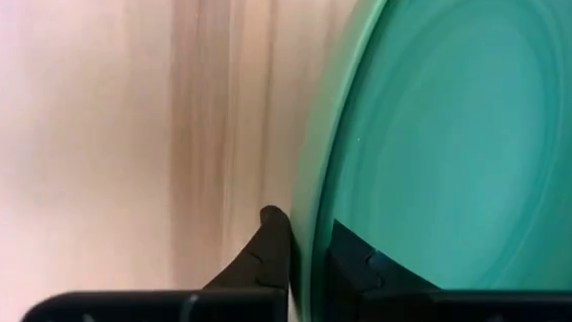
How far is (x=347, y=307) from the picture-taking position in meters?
0.07

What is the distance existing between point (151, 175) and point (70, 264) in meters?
0.06

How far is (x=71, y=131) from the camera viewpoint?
0.15 m

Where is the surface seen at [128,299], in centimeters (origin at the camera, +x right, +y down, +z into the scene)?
(-1.7, 1.5, 3.4)

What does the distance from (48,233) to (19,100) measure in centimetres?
6.3

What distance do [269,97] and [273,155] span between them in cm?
3.6

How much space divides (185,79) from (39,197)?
0.09 metres

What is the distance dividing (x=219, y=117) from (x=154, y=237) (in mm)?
76

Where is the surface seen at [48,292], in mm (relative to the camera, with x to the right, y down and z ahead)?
(-118, 65, 156)

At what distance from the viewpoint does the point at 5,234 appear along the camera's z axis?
143 mm

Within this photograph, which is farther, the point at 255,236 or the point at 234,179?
the point at 234,179

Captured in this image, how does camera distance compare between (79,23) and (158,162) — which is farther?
(158,162)

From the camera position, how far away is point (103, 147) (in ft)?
0.51

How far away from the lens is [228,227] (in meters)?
0.20

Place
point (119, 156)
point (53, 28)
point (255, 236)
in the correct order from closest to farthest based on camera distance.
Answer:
point (255, 236) < point (53, 28) < point (119, 156)

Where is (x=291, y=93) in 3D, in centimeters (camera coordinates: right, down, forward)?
(0.3, -4.2, 20.3)

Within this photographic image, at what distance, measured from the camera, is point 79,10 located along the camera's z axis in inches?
5.57

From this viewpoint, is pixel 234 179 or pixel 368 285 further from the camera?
pixel 234 179

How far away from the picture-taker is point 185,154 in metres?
0.18

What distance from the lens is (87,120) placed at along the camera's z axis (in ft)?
0.50

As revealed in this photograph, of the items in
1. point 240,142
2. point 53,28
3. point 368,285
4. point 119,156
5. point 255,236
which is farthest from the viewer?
point 240,142

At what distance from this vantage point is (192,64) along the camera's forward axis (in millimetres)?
170

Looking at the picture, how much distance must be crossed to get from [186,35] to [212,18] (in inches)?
0.67
